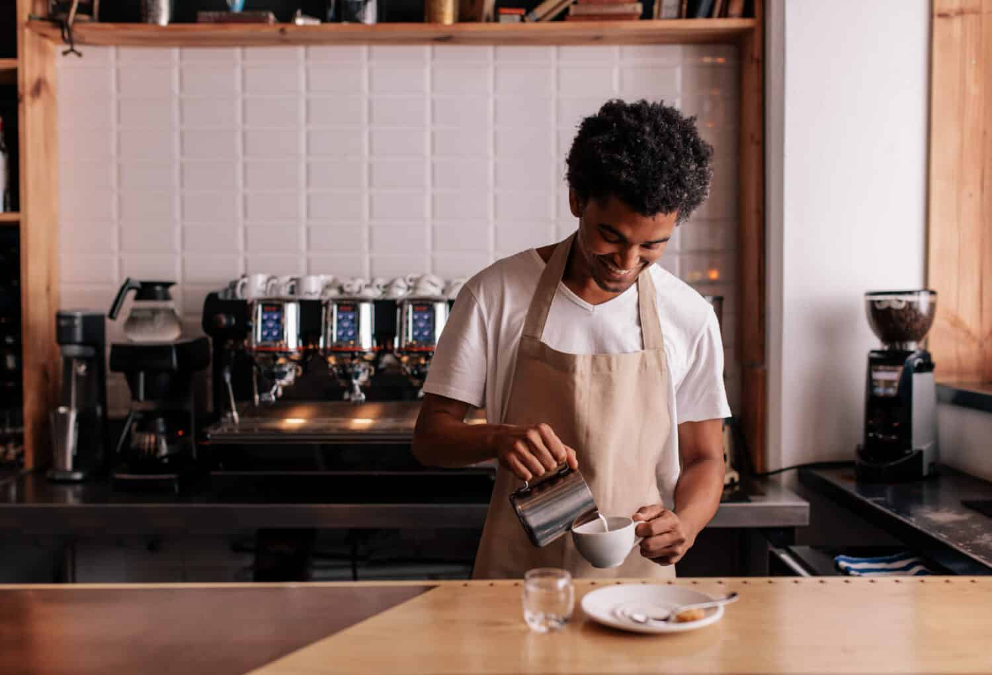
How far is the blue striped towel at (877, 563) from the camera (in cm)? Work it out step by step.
Edge pixels: (835, 565), (924, 564)
True span ≈ 20.7 cm
Apparent span = √((924 − 835)² + (565 − 564)²) = 89 px
Focal length ≈ 930 px
Distance = focal length × true span ÷ apparent span = 930 × 20.7 ÷ 89 = 216.3 cm
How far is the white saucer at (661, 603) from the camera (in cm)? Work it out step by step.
Edge pixels: (580, 608), (725, 608)
True span ≈ 21.7 cm
Apparent span = 725 − 580 = 145 px
Distance = focal length × true span ÷ apparent span = 930 × 21.7 ÷ 145 = 139.2 cm
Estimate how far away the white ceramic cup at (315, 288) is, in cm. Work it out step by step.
Edge pixels: (297, 281), (332, 281)
True span ≈ 11.1 cm
Apparent span = 332 − 297 = 35 px
Distance = focal length × true span ÷ apparent span = 930 × 11.1 ÷ 35 = 294.9 cm
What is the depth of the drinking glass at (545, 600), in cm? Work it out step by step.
Edge pixels: (547, 568), (547, 632)
True span ≈ 8.9 cm
Apparent span = 632 − 568 = 64 px
Distance = focal length × true span ÷ apparent span = 930 × 8.9 ÷ 64 = 129.3 cm
